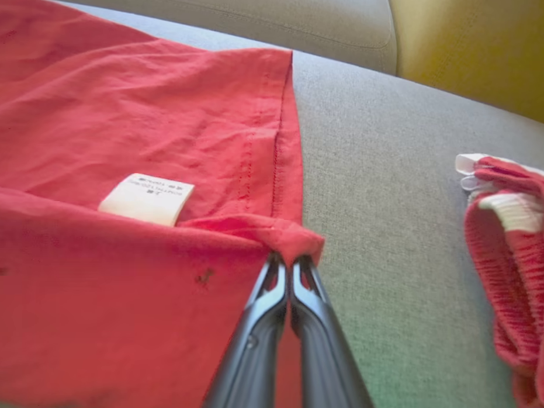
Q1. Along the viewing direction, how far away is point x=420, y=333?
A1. 13 centimetres

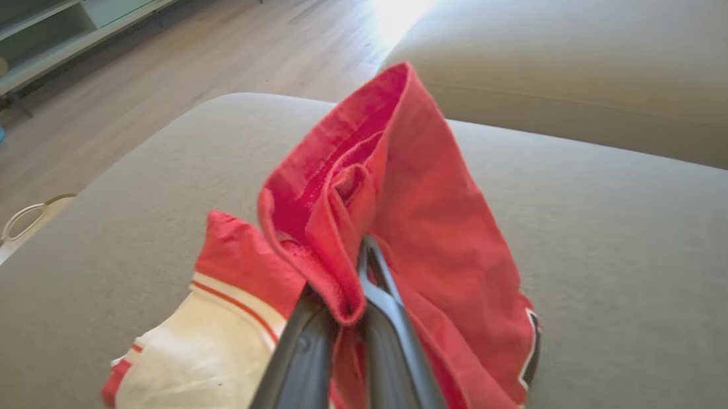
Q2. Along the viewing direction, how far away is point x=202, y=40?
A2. 180 centimetres

